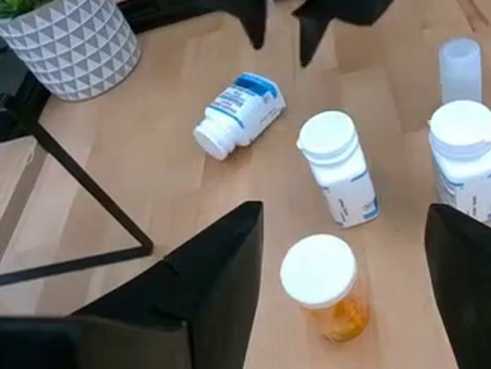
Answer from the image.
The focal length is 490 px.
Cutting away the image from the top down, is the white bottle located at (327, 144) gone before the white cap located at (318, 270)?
yes
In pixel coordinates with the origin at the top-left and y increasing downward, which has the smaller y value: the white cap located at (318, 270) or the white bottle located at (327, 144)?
the white bottle
